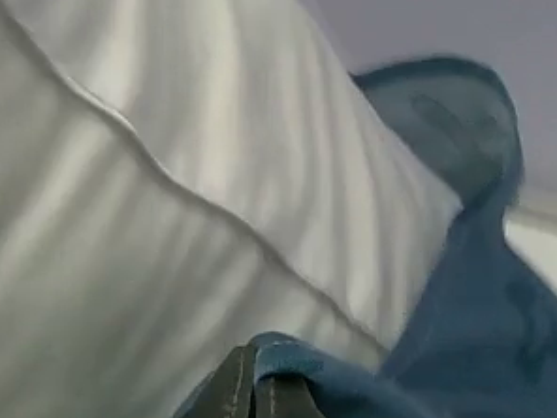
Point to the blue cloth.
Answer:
[514,366]

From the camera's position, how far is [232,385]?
0.114 metres

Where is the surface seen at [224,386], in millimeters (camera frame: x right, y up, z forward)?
(-8, -27, 114)

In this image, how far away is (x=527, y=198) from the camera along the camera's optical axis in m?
0.875

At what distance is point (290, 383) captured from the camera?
0.114 meters

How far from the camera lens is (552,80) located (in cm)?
72.2

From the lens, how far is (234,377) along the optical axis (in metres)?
0.118

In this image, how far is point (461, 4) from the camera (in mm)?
736

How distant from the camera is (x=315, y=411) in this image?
0.334 ft

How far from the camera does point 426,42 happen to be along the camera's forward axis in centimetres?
82.1
